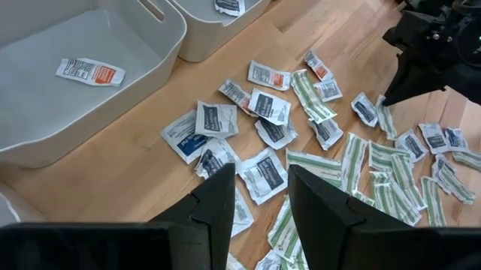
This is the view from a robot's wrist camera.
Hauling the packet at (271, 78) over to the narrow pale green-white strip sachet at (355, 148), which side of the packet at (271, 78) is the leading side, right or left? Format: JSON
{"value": "right"}
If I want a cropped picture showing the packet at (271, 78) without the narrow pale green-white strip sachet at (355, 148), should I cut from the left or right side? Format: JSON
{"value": "right"}
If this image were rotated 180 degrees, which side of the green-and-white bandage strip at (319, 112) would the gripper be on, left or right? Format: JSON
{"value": "right"}
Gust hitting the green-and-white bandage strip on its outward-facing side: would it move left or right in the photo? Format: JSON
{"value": "left"}
